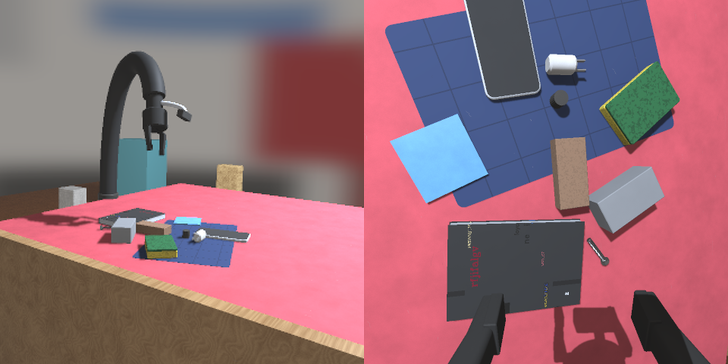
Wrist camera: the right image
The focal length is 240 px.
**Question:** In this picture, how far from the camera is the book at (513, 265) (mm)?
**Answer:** 333 millimetres.

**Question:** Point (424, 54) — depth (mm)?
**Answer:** 296 millimetres.

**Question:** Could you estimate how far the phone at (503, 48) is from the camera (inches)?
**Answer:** 12.3 inches.

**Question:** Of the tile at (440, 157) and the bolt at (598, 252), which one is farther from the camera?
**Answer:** The bolt.

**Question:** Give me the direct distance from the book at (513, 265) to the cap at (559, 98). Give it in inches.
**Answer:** 9.5 inches.

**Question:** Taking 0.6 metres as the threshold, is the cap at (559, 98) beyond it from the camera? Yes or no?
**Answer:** No.

